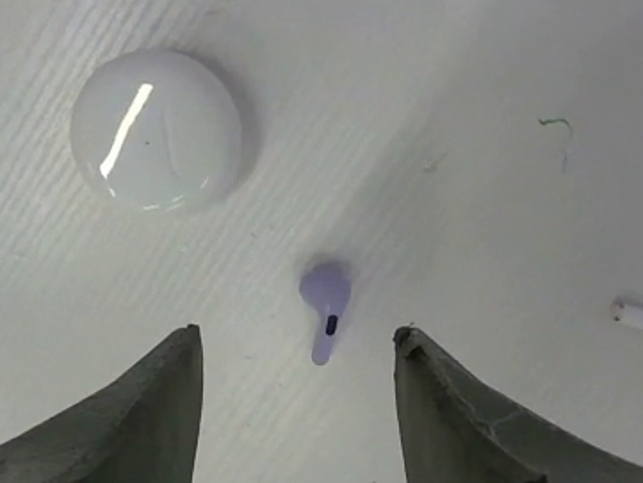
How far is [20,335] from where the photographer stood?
0.760 ft

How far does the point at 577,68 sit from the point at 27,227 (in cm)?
17.6

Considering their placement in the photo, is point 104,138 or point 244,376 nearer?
point 104,138

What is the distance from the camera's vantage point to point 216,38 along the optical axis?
0.204 m

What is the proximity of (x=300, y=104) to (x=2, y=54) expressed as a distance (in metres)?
0.090

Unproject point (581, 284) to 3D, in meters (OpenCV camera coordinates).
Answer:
(0.083, 0.014, 0.222)

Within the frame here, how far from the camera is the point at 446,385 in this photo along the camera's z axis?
0.107 metres

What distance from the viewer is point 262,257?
0.729ft

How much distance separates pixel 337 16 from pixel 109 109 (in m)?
0.070

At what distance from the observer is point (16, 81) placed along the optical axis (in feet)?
0.683

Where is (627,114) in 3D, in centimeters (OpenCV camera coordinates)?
(9.0, -3.7, 20.8)

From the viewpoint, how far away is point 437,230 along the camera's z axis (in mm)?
219

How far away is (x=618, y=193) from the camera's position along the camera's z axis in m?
0.214

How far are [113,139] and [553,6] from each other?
0.426 ft

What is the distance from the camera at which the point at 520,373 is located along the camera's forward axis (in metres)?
0.231

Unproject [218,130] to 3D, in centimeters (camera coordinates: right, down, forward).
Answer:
(-2.9, -3.1, 19.8)

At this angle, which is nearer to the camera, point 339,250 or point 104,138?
point 104,138

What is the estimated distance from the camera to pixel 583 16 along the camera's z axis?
0.658 feet

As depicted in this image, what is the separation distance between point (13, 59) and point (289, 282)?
0.108 meters

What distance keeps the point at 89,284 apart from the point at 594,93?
16.7 centimetres
